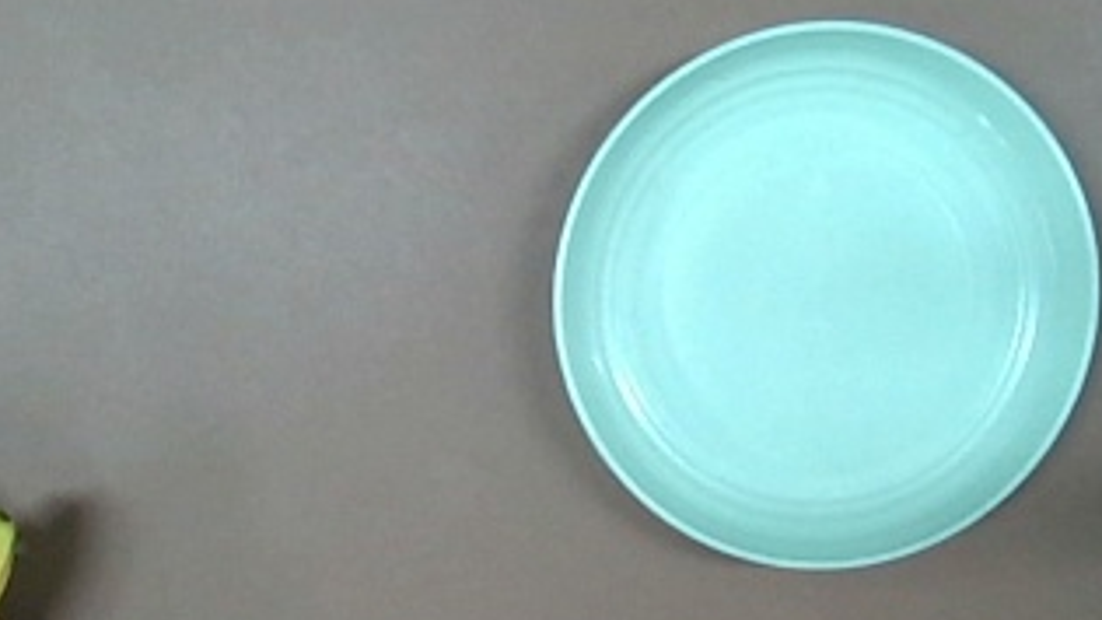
Does the mint-green plate seen at (830, 260) have a width below 40 centimeters? Answer yes or no. yes
camera fixed. does the mint-green plate seen at (830, 260) move left or right to get centred horizontally? left
